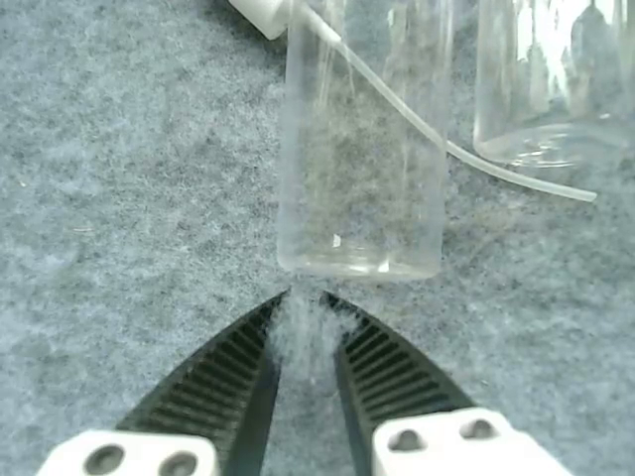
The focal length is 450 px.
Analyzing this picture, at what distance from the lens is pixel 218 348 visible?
10.6 centimetres

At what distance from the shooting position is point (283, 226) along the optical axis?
0.14 meters

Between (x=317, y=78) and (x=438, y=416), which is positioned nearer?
(x=438, y=416)

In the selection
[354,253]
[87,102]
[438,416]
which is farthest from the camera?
[87,102]

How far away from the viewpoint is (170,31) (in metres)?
0.15

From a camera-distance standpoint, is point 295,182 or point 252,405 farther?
point 295,182

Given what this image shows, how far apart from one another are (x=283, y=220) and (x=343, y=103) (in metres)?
0.04

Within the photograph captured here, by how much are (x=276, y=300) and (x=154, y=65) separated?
3.48 inches

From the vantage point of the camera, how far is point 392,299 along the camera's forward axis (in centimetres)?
13.4

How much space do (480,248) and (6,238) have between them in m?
0.15

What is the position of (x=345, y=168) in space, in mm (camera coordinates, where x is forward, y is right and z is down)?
(130, 8, -20)

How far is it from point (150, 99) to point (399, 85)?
3.15 inches

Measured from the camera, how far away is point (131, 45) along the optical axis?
0.15 metres

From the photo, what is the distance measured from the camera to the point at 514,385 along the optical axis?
131 millimetres

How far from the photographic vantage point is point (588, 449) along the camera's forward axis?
128mm

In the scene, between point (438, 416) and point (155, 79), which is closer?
point (438, 416)

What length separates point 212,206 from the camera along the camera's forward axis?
142 millimetres

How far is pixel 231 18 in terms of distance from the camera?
14.8 cm

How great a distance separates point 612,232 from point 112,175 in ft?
0.51

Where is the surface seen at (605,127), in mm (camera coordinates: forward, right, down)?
(136, 87, -33)

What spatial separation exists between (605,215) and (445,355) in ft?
0.21

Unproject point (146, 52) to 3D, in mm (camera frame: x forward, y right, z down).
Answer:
(148, -56, -61)

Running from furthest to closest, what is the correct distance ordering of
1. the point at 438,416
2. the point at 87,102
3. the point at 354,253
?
the point at 87,102 > the point at 354,253 > the point at 438,416
